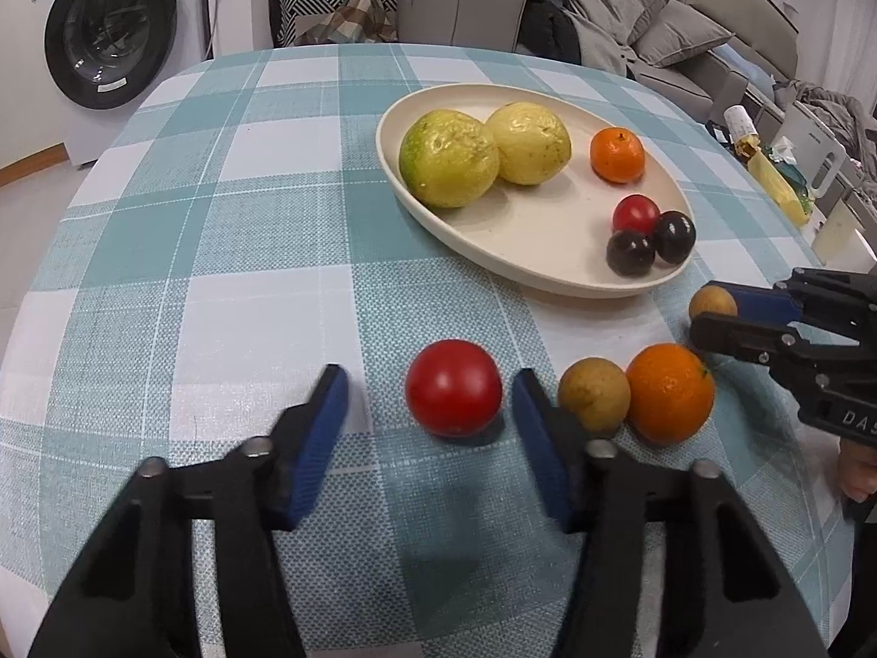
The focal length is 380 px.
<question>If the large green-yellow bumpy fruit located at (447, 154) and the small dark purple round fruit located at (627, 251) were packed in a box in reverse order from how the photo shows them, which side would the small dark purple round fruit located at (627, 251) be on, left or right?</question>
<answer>left</answer>
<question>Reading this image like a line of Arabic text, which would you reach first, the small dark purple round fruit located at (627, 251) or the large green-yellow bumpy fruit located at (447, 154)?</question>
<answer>the small dark purple round fruit</answer>
